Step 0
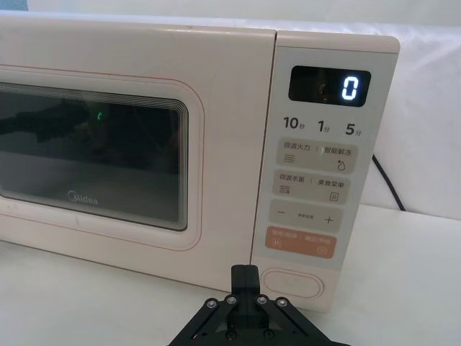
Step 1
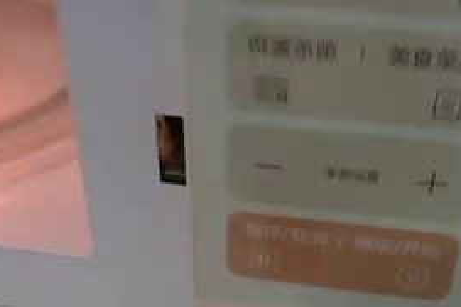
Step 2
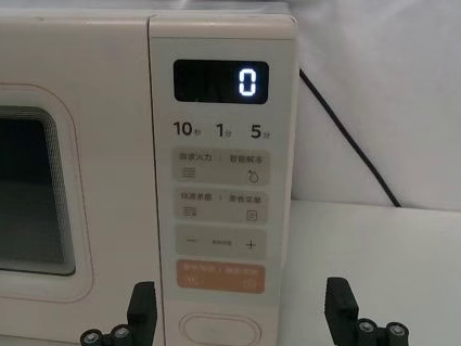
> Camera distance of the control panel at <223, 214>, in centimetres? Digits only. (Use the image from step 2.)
25.9
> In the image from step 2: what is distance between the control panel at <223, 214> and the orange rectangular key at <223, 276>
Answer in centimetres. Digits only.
4.5
